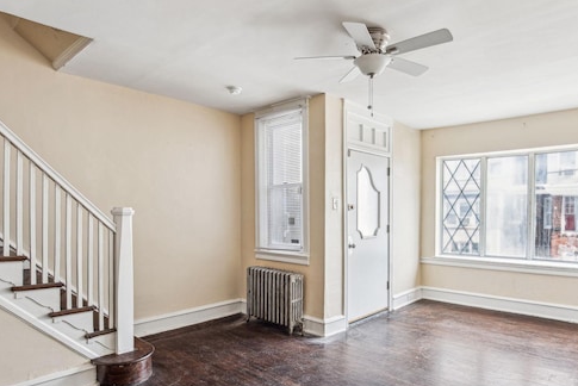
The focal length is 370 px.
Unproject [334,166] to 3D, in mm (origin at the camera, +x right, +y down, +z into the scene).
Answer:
(523, -300, 4250)

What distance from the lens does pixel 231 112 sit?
5006 mm

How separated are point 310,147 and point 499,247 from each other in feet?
10.7

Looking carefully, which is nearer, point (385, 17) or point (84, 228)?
point (385, 17)

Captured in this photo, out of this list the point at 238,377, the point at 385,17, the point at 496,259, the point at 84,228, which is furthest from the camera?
the point at 496,259

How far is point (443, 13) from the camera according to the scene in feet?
8.11

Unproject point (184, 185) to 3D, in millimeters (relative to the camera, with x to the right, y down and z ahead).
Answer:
(-1262, -85, 4524)

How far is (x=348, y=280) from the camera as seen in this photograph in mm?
4345

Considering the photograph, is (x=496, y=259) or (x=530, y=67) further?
(x=496, y=259)

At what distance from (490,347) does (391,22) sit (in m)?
3.27

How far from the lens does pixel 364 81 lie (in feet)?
12.3

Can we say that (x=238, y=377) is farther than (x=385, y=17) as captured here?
Yes

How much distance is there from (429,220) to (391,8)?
4.08 metres

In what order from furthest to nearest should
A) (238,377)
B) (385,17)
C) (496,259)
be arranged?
(496,259)
(238,377)
(385,17)

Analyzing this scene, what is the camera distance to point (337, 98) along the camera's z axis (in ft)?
14.1

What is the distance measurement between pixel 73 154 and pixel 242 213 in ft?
7.04

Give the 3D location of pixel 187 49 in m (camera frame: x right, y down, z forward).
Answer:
(-0.82, -1.16, 3.11)

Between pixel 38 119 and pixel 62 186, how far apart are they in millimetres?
1118

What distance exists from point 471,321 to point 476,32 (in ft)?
11.5

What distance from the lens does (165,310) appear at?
4.26 metres

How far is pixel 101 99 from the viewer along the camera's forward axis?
3.91 m

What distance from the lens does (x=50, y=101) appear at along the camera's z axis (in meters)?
3.60

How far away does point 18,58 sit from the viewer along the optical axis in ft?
11.4
